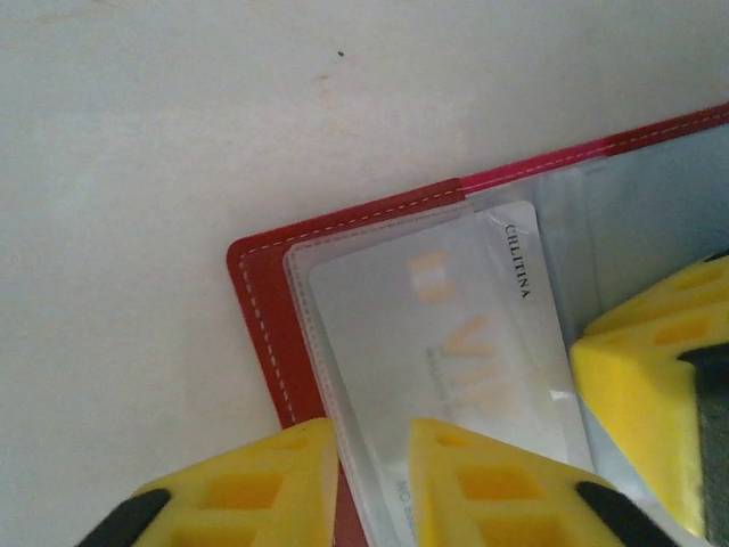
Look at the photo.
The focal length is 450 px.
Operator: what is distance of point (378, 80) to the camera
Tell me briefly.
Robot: The photo places point (378, 80) at a depth of 107 millimetres.
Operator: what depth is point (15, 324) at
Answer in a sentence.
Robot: Relative to the camera, point (15, 324) sits at a depth of 100 millimetres.
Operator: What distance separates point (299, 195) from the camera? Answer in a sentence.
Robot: From the viewpoint of this photo, point (299, 195) is 107 millimetres away.
